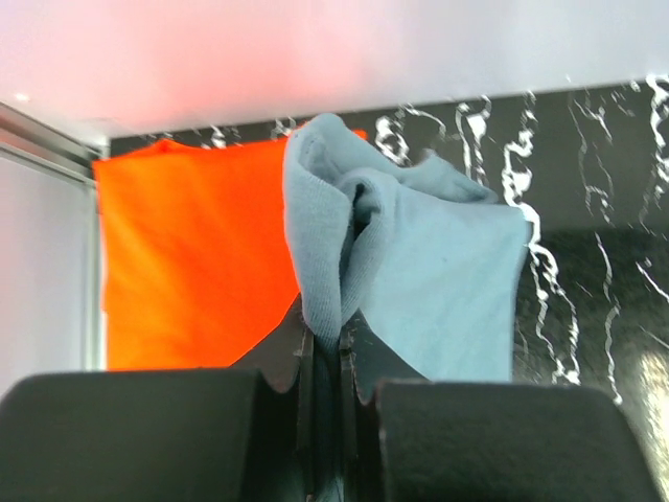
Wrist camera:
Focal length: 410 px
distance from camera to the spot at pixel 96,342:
38.5 cm
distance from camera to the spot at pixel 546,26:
26.9 cm
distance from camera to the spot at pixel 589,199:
33.7 cm
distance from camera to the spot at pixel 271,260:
34.9 cm
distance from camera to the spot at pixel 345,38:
26.8 cm
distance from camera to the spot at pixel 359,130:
36.5 cm
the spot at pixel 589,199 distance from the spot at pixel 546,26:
14.4 cm
